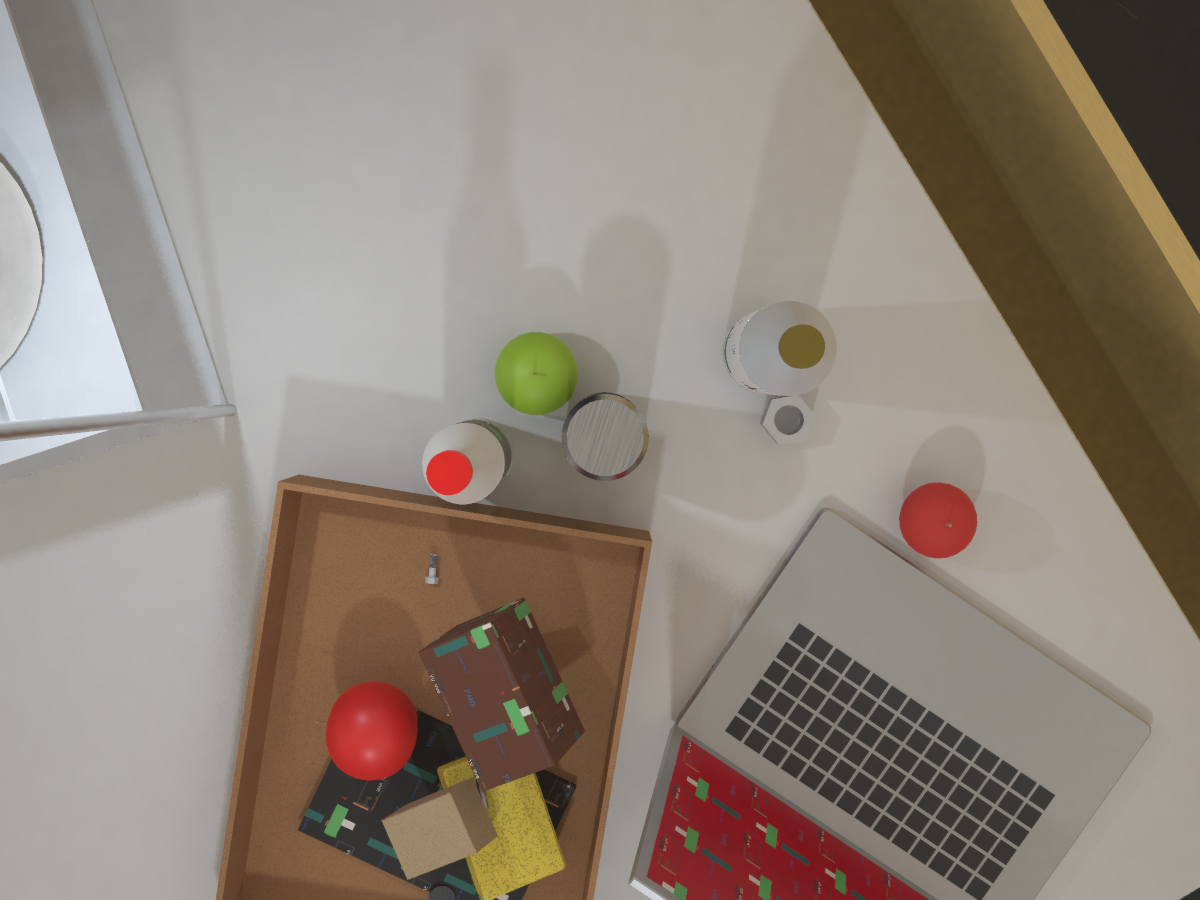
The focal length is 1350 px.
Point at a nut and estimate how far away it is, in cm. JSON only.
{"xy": [802, 427], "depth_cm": 112.1}
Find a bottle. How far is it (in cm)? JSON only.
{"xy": [467, 460], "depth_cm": 91.8}
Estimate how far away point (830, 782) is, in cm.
114.5
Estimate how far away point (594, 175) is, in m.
1.13
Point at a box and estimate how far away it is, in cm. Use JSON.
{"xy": [440, 828], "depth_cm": 105.6}
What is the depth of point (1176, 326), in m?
1.05
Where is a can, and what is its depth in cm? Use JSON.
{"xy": [605, 436], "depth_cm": 102.0}
